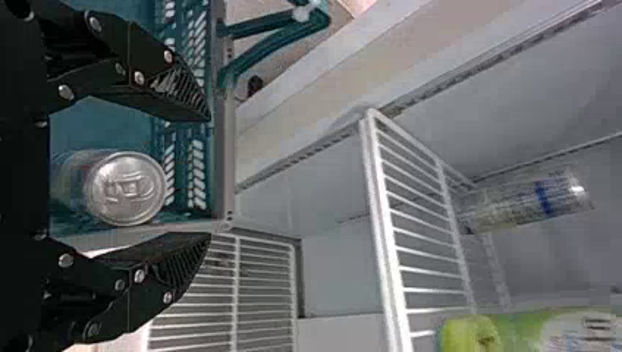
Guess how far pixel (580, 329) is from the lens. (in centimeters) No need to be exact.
21 centimeters
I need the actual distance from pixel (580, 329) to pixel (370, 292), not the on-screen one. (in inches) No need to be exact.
18 inches
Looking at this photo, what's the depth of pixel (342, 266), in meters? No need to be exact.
0.70 meters
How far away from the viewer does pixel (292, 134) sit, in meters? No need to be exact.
0.36 meters
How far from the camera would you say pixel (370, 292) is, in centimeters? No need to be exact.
64 centimeters
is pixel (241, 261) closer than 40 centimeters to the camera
no
